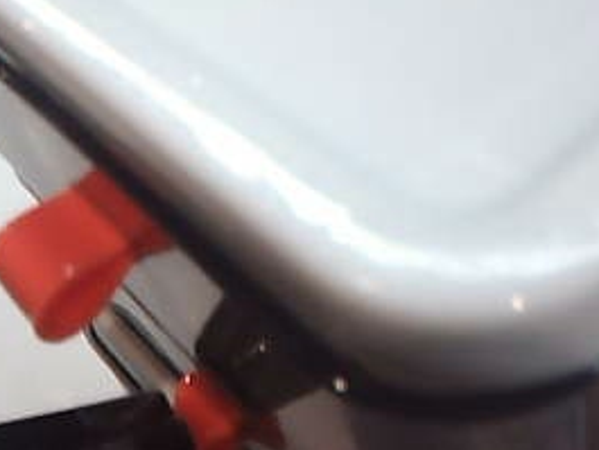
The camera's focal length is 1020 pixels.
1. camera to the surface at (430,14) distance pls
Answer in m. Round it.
Maybe 0.10 metres.
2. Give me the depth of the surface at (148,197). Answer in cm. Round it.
I'd say 11 centimetres.
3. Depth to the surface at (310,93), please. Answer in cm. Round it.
Around 10 centimetres.
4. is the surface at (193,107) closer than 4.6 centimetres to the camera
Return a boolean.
false
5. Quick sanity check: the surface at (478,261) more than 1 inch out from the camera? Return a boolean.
true
